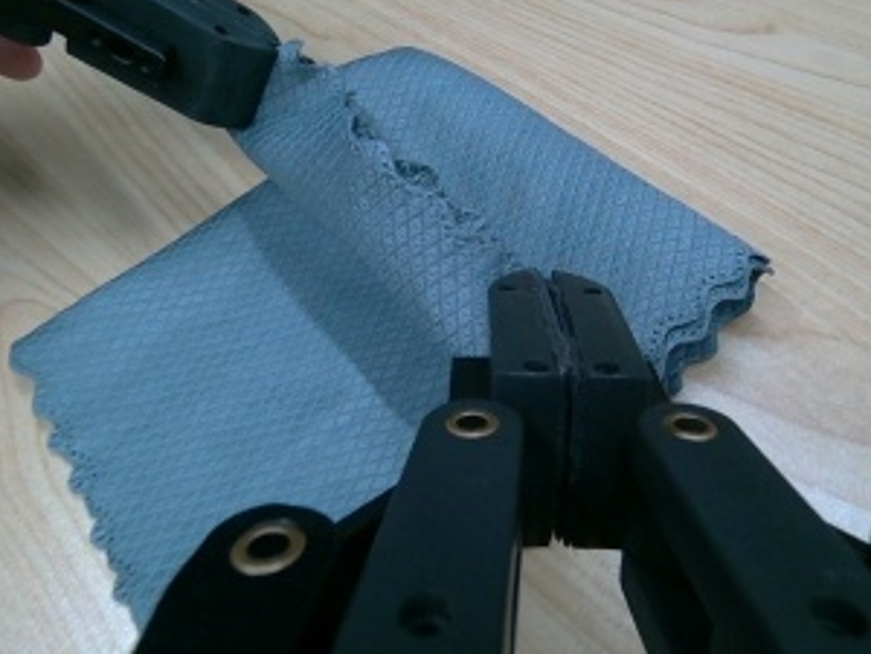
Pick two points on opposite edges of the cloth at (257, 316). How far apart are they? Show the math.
True size ≈ 14.6 cm
Edge pixels: (39, 414), (606, 160)
Apparent size = √((606 - 39)² + (414 - 160)²) = 621 px
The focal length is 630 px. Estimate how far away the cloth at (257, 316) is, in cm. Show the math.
Depth = focal length × true size / apparent size = 630 × 14.6 / 621 = 14.8 cm
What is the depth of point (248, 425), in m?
0.127
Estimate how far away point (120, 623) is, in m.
0.115
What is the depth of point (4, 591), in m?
0.124
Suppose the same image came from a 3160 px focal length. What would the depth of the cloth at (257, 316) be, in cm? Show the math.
Depth = focal length × true size / apparent size = 3160 × 14.6 / 621 = 74.3 cm
